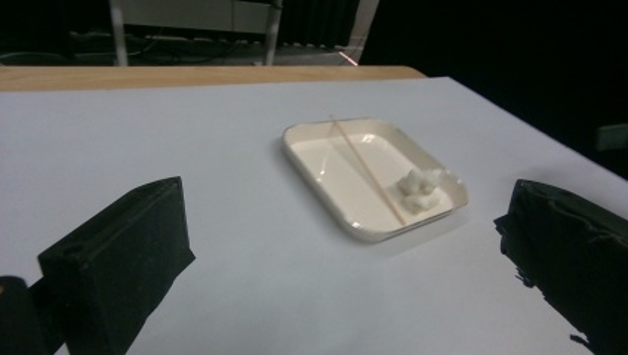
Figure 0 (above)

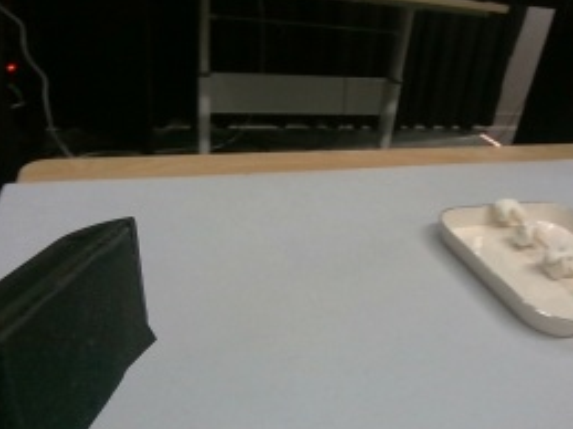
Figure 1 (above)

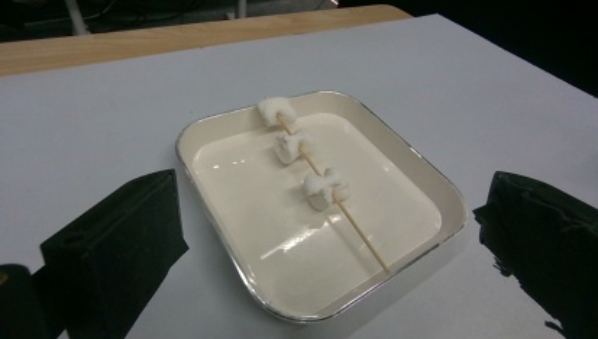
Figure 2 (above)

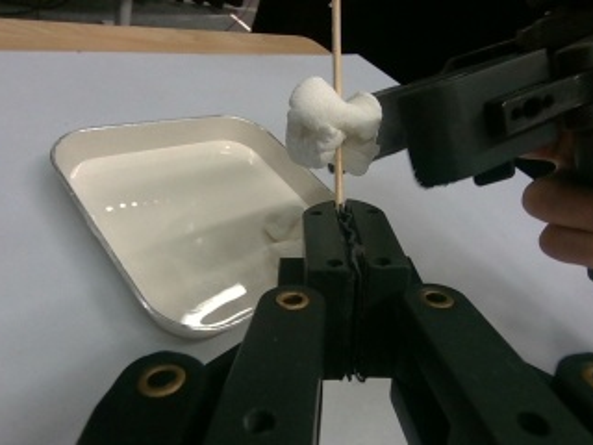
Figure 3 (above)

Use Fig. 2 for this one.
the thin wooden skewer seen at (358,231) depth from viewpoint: 18.4 cm
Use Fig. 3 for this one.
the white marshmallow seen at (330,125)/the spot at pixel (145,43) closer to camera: the white marshmallow seen at (330,125)
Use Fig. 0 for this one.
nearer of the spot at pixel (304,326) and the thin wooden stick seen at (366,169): the spot at pixel (304,326)
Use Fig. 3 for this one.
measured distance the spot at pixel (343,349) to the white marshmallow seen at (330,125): 4.7 cm
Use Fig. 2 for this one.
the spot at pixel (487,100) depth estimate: 33.5 cm
